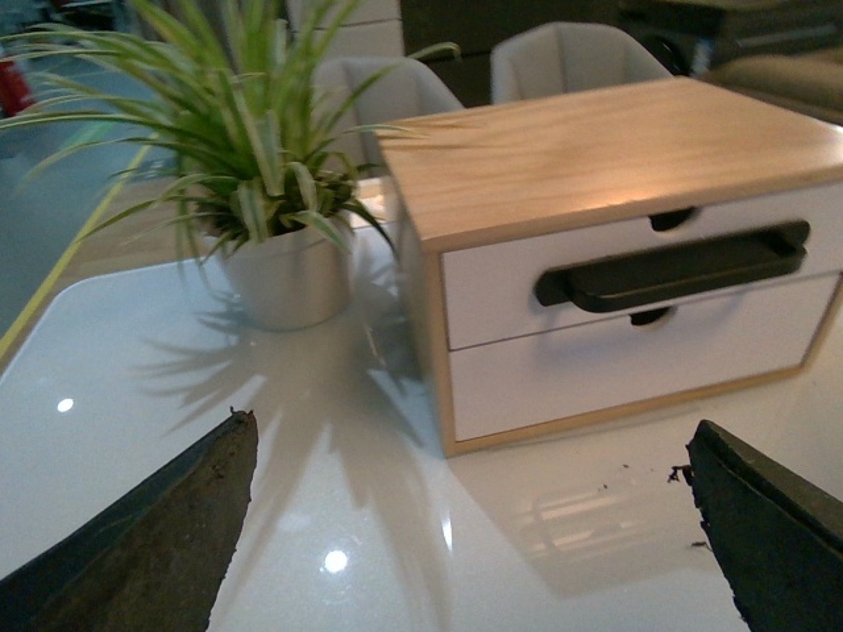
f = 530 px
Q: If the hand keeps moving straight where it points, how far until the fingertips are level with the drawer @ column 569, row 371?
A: 26.2 cm
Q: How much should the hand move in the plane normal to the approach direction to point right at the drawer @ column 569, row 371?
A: 10.9 cm to the right and 17.1 cm down
